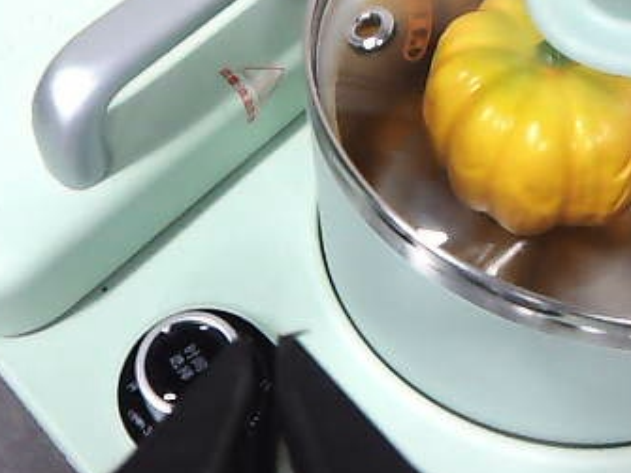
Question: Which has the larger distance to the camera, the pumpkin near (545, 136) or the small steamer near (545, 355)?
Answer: The pumpkin

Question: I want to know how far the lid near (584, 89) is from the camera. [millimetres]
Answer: 257 mm

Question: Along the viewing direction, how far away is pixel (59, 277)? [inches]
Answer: 10.5 in

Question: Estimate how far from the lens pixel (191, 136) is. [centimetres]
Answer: 28.0 cm

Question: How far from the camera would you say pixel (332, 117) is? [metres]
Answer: 0.226 m

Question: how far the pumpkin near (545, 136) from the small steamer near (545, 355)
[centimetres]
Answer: 7.8 cm

